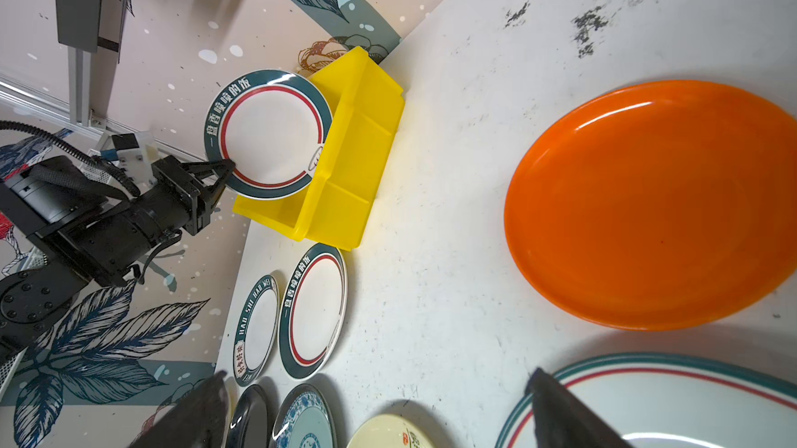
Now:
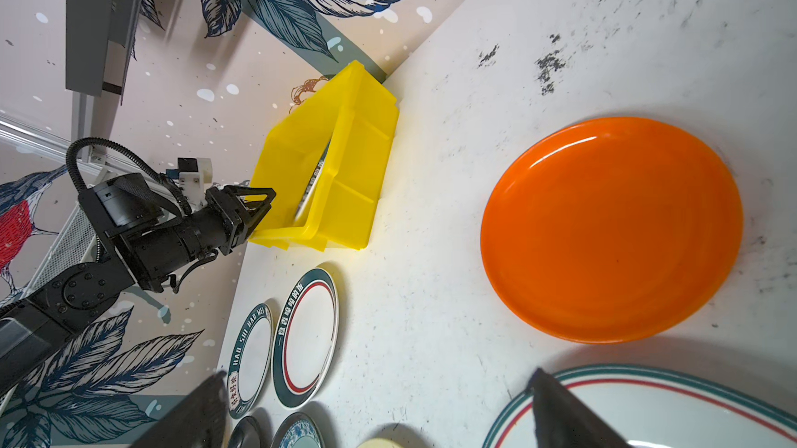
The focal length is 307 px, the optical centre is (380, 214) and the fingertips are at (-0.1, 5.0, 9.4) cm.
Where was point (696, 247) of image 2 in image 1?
[763, 229]
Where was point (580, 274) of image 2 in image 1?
[618, 255]
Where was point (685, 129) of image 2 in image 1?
[757, 93]
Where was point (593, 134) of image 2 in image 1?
[642, 100]
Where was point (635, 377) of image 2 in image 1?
[679, 368]
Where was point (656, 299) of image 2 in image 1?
[708, 285]
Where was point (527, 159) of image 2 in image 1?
[561, 128]
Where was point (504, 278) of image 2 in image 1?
[529, 257]
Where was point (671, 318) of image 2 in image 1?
[727, 306]
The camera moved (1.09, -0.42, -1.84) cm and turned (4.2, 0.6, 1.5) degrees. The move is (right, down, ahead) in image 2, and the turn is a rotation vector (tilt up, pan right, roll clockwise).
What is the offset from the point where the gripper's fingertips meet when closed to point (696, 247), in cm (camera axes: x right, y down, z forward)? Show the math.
Match in image 1: (763, 229)
Lens distortion: small
Without the rotation = (763, 229) rotated by (-4.2, -0.6, -1.5) degrees = (757, 241)
Parallax in x = 757 - 696 = 61 px
Pixels from centre = 757 - 380 = 377 px
Depth = (focal length × move right - pixels from centre × move ahead) / parallax = (307 × 1.09 - 377 × (-1.84)) / 61 = (334.63 - (-693.68)) / 61 = 1028.31 / 61 = 16.9 cm
Right of the camera ≈ 17.5 cm
Down from the camera ≈ 1.7 cm
From the fingertips = (right, down, depth) - fingertips = (17.5, 1.7, 16.9) - (-0.1, 5.0, 9.4) = (17.6, -3.3, 7.5) cm
Is that point where the fingertips would close? no
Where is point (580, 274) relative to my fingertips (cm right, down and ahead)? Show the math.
Match in image 1: (618, 255)
Lens distortion: small
Without the rotation = (618, 255) rotated by (-4.2, -0.6, -1.5) degrees = (617, 271)
Parallax in x = 617 - 580 = 37 px
Pixels from centre = 617 - 380 = 237 px
Depth = (focal length × move right - pixels from centre × move ahead) / parallax = (307 × 1.09 - 237 × (-1.84)) / 37 = (334.63 - (-436.08)) / 37 = 770.71 / 37 = 20.8 cm
Right of the camera ≈ 13.6 cm
Down from the camera ≈ 3.8 cm
From the fingertips = (right, down, depth) - fingertips = (13.6, 3.8, 20.8) - (-0.1, 5.0, 9.4) = (13.7, -1.2, 11.4) cm
Is that point where the fingertips would close? no
